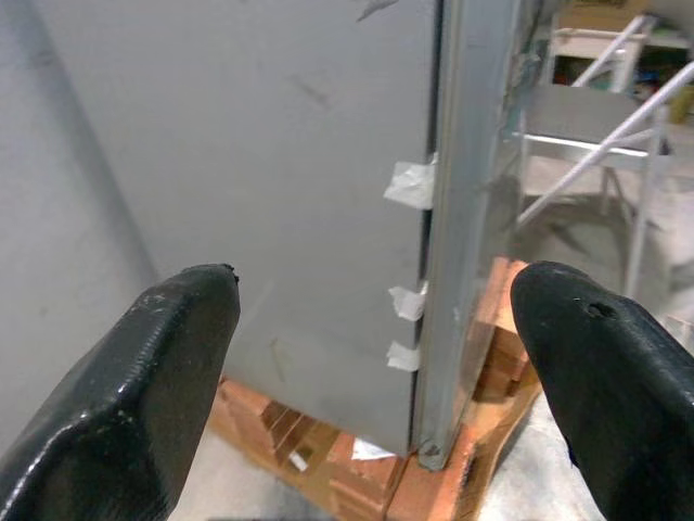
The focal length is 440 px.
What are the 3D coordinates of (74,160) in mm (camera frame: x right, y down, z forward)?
(-342, -124, 543)

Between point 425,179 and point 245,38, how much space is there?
164 millimetres

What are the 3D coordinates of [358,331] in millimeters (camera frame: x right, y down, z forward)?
(8, 75, 469)

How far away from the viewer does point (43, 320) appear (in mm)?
569

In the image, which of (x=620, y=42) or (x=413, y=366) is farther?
(x=620, y=42)

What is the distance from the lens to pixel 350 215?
372 mm

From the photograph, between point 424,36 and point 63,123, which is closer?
point 424,36

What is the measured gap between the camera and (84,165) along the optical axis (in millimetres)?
555

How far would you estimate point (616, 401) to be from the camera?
0.067 metres

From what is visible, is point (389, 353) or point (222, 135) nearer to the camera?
point (222, 135)

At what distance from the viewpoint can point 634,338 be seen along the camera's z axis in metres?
0.066

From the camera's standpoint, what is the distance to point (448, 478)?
731 millimetres

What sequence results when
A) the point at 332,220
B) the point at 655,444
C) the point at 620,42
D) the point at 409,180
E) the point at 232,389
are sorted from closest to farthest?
the point at 655,444
the point at 409,180
the point at 332,220
the point at 232,389
the point at 620,42

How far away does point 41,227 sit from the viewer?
53.5 centimetres

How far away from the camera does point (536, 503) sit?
0.763 m

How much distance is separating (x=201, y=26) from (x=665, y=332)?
360 mm

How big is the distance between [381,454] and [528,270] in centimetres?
59.1

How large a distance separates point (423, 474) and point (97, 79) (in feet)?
2.360

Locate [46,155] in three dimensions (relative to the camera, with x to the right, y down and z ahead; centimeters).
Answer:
(-35.8, -12.3, 51.6)

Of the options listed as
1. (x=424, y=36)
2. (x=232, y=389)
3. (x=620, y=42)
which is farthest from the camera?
(x=620, y=42)

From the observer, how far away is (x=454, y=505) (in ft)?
2.291

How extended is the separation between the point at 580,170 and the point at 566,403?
0.980 metres

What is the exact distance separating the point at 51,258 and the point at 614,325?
643 millimetres
